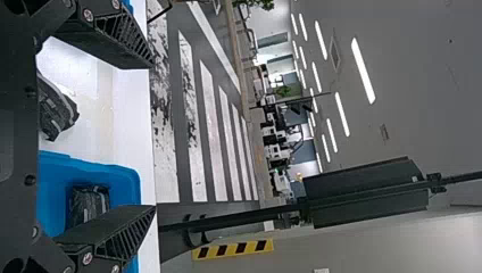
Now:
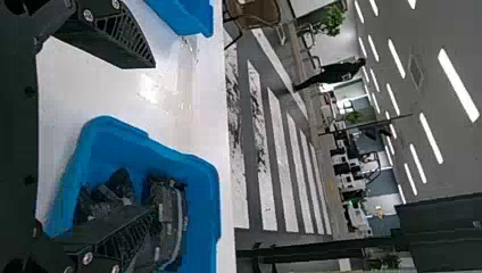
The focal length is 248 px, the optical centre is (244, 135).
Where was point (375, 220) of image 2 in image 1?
[297, 184]
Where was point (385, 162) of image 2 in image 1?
[308, 133]
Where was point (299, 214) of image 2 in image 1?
[229, 184]
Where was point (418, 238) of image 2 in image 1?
[317, 203]
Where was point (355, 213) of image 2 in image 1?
[279, 179]
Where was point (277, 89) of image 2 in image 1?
[210, 62]
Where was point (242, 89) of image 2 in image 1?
[173, 62]
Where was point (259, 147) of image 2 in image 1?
[190, 122]
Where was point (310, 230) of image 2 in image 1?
[239, 197]
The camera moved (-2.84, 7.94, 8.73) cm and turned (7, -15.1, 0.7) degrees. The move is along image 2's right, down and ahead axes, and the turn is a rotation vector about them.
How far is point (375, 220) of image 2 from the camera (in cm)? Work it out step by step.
Same point in image 1: (297, 184)
Lens distortion: small
Without the rotation = (297, 184) rotated by (-7, 15.1, -0.7) degrees = (376, 222)
Parallax in y = 222 − 220 = 2 px, too small to triangulate
Depth by eye ≈ 968.8 cm
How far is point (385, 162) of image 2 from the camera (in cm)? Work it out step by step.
Same point in image 1: (308, 133)
Lens distortion: small
Without the rotation = (308, 133) rotated by (-7, 15.1, -0.7) degrees = (386, 164)
Parallax in y = 164 − 162 = 2 px, too small to triangulate
Depth by eye ≈ 918.5 cm
